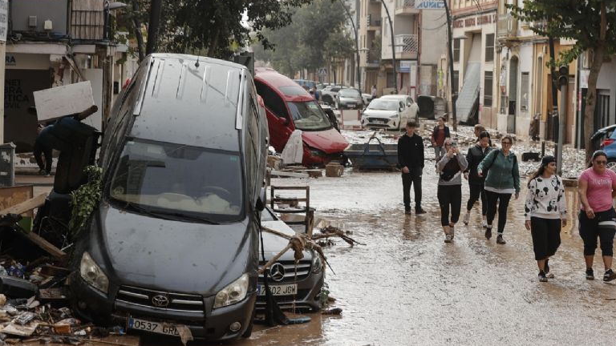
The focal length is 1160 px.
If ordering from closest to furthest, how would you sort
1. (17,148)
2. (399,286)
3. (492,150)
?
(399,286) < (492,150) < (17,148)

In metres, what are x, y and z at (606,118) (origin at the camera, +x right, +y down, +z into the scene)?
(10.79, -1.95, 41.71)

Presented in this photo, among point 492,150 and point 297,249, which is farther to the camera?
point 492,150

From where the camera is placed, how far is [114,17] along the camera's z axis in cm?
3267

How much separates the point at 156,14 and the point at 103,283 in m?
12.1

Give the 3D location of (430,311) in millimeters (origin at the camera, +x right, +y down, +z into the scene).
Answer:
(1315, 1488, 12477)

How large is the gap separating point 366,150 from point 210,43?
7.04 meters

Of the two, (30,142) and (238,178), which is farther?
(30,142)

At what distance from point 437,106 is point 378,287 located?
55360mm

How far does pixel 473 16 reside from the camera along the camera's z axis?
205 ft

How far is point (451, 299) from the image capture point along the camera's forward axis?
13.2m

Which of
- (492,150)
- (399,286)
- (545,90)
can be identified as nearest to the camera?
(399,286)

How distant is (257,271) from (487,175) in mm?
8207

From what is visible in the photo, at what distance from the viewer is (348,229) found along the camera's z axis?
19.5m

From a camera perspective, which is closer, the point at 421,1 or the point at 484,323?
the point at 484,323

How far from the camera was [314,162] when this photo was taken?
104 feet

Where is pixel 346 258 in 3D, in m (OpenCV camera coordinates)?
(0.55, 1.20, 16.33)

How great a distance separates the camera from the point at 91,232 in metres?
10.8

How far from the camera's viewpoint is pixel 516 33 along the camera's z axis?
5279 centimetres

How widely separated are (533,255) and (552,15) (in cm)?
1486

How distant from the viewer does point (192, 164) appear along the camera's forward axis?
38.8ft

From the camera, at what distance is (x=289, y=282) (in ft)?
39.2

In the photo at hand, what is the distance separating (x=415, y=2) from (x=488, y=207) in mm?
36433
